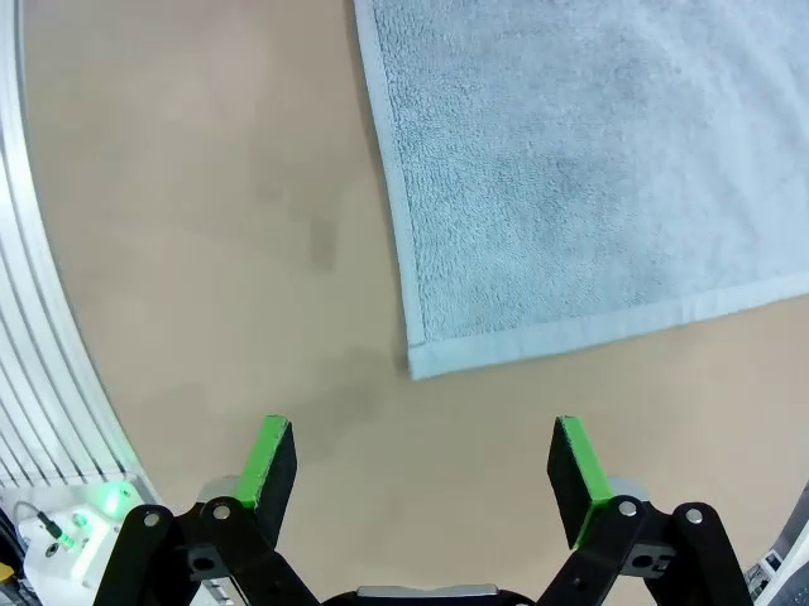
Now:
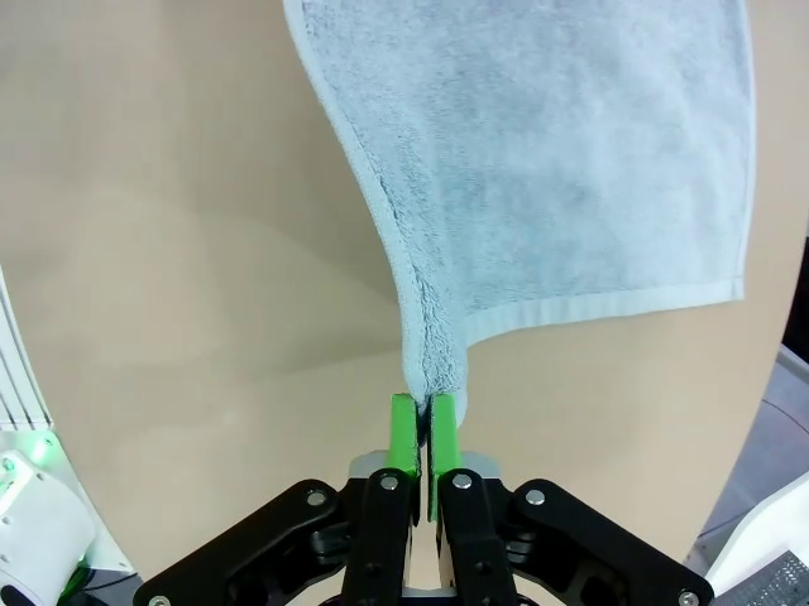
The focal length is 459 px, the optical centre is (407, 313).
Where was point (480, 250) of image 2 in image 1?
[648, 250]
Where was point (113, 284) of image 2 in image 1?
[235, 322]
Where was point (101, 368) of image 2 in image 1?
[220, 420]
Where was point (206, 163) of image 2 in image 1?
[356, 167]
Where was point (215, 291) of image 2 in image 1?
[370, 318]
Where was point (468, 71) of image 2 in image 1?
[630, 61]
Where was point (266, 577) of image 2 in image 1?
on the gripper
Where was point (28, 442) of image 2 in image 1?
[100, 495]
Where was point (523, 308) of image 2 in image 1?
[681, 306]
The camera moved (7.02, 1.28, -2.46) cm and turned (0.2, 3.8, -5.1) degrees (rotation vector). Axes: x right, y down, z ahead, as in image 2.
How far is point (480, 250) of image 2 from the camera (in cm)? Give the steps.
Same point in image 1: (648, 250)
Lens distortion: too large to triangulate
Depth by eye ≈ 24.0 cm
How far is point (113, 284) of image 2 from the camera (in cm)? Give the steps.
Same point in image 1: (235, 322)
Lens distortion: too large to triangulate
Depth by eye ≈ 21.3 cm
